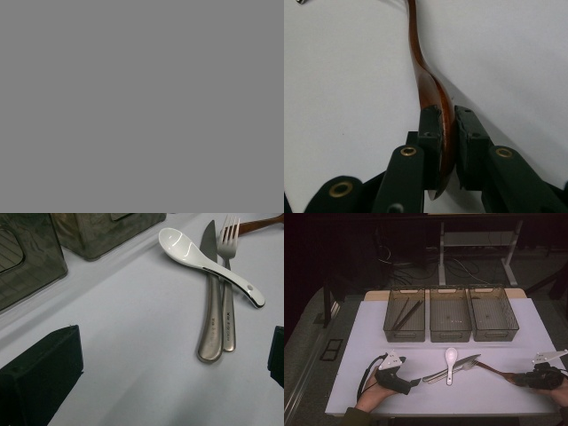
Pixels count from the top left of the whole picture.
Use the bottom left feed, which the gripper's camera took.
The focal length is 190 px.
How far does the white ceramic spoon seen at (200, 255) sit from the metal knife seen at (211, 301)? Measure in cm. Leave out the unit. 6.7
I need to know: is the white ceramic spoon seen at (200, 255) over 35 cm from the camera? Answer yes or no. no
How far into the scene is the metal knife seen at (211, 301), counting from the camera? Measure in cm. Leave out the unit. 17.4
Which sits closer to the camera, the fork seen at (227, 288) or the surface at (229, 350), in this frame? surface at (229, 350)
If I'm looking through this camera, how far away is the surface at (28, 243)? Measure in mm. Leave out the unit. 156
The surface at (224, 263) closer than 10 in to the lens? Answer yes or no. yes
